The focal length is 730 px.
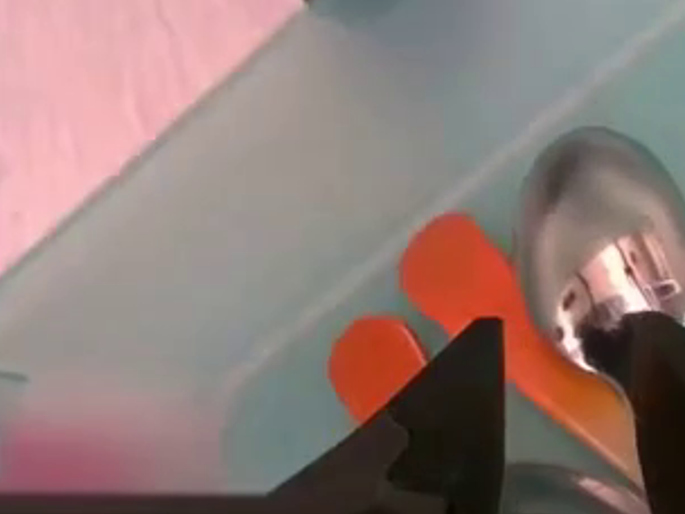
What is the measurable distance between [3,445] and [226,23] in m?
0.13

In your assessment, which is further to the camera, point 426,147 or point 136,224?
point 136,224

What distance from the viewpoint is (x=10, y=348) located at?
8.91 inches

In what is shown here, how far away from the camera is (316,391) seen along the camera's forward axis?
17.4 cm

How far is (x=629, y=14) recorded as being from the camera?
154mm

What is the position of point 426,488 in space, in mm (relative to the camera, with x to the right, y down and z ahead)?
(7, 19, 61)

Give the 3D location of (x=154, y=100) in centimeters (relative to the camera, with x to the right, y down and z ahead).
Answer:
(-5.2, -4.5, 21.9)

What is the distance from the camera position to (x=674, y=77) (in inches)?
5.74

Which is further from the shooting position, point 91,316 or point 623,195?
point 91,316

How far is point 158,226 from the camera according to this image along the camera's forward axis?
209 millimetres

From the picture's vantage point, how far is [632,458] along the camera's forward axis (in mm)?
121

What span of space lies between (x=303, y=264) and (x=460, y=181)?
0.04 metres

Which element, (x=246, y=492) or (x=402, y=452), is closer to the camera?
(x=402, y=452)

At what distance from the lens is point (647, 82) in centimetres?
14.9

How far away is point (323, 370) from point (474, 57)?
8.2 centimetres

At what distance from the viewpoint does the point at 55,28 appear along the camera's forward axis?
24.7 cm

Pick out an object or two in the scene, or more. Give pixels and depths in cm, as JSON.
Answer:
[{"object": "orange-handled spoon", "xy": [605, 255], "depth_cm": 11.5}]

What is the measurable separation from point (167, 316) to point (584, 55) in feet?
0.41
